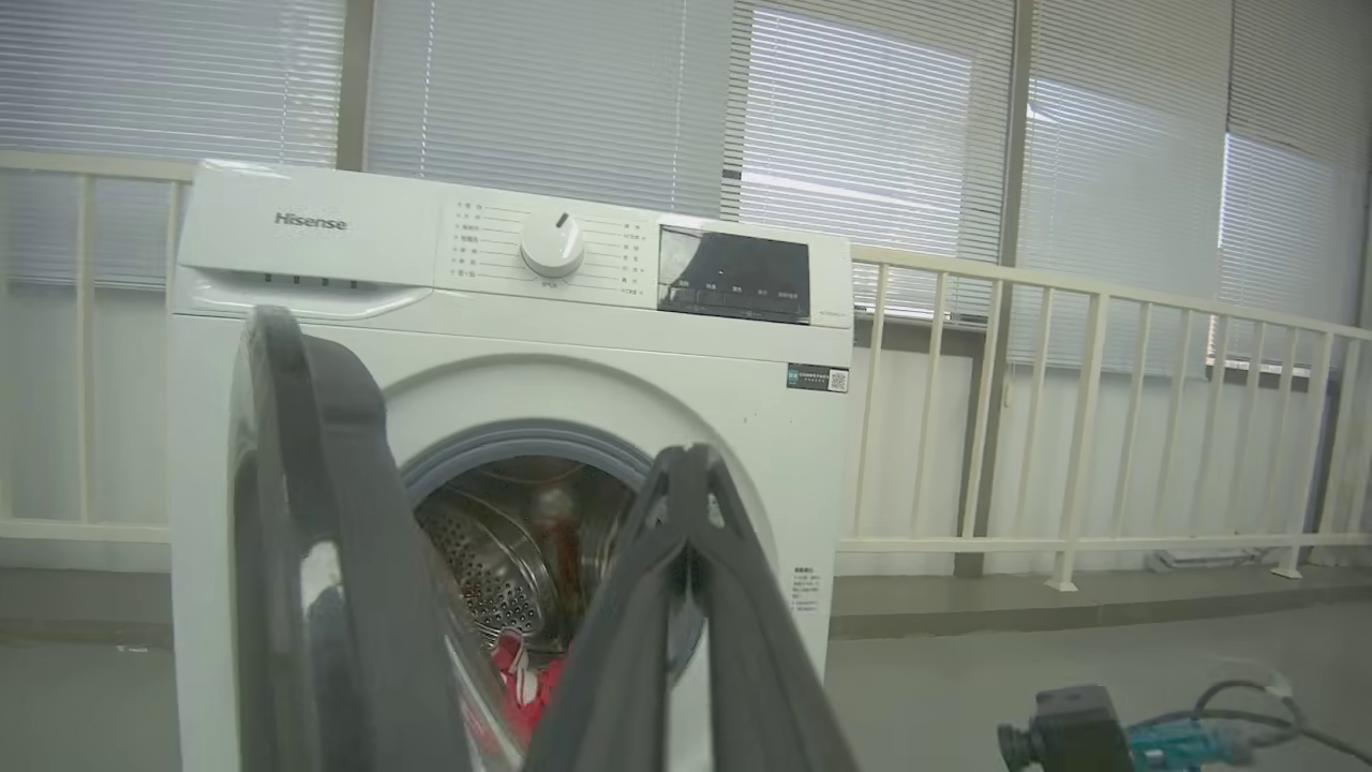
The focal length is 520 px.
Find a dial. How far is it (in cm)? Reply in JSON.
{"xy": [550, 239], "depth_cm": 45.5}
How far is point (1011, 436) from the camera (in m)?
1.708
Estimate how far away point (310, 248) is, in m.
0.430
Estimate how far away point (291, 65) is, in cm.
118.5
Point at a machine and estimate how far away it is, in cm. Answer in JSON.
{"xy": [573, 333], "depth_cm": 47.0}
